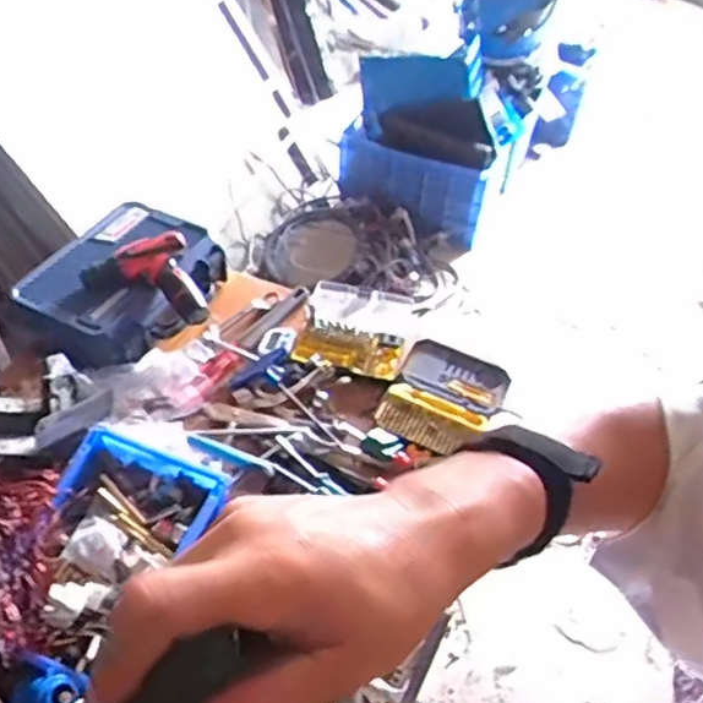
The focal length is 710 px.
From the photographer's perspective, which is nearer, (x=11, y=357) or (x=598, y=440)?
(x=598, y=440)

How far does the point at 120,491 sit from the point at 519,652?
1142 millimetres

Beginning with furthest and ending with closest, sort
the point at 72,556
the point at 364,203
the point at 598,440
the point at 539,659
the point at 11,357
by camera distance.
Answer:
the point at 364,203 → the point at 539,659 → the point at 11,357 → the point at 72,556 → the point at 598,440

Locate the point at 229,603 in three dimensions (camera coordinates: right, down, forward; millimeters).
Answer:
(-37, 75, 212)

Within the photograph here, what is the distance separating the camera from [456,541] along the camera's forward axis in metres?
0.273

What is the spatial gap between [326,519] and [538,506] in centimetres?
10.8

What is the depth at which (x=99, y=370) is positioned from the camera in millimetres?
1154

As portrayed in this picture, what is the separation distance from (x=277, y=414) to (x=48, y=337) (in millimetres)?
396

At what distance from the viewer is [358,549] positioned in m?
0.243

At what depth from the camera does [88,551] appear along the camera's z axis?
3.055ft

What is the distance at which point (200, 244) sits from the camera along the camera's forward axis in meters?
1.389

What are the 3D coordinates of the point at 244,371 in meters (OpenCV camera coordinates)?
(-0.191, 0.036, 1.260)

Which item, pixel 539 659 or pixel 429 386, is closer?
pixel 429 386

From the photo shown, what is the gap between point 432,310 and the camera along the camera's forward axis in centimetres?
272.7

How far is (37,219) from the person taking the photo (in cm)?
193.5

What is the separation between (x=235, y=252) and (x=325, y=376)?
5.204 ft

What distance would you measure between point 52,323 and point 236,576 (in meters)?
1.065

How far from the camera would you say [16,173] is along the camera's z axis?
187.3 centimetres

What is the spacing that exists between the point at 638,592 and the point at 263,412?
817 millimetres

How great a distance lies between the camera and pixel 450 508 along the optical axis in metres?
0.282

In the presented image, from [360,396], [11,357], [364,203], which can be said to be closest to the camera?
[360,396]

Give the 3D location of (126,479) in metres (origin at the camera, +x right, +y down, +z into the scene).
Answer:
(-0.319, 0.182, 1.005)
